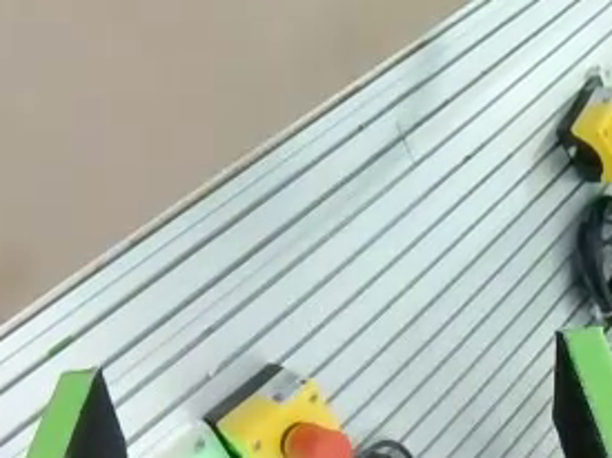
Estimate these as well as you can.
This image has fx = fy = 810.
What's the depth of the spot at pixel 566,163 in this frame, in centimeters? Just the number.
85.9

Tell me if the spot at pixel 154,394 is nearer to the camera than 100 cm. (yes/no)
yes

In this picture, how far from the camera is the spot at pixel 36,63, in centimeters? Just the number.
38.1

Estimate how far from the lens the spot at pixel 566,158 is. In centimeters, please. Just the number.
86.0

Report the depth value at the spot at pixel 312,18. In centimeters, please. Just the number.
47.9

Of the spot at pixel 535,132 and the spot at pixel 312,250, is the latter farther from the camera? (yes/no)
no

